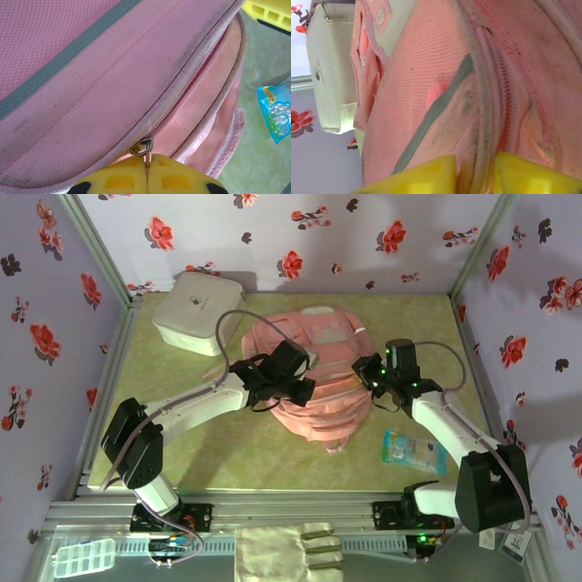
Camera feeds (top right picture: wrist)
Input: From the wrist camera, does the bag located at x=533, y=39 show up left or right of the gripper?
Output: right
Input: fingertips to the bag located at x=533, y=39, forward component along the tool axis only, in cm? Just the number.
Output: 4.3
